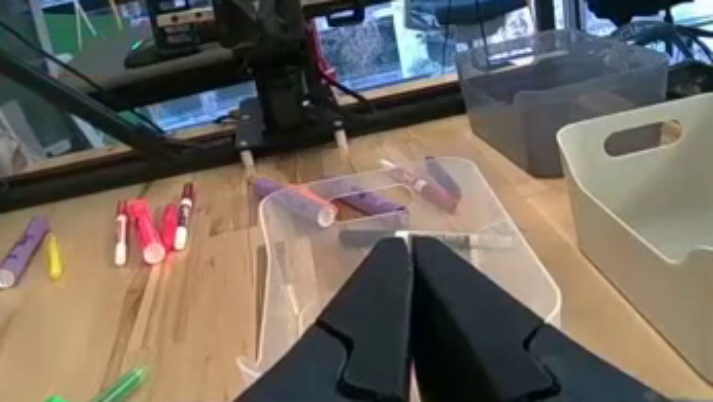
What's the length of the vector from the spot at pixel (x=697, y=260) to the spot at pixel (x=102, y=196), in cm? 60.8 cm
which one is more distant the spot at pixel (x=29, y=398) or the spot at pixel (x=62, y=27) The spot at pixel (x=62, y=27)
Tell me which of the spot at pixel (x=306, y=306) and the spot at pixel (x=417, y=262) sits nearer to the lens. The spot at pixel (x=417, y=262)
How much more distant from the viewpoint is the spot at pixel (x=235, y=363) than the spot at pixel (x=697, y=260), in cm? 11.4 cm
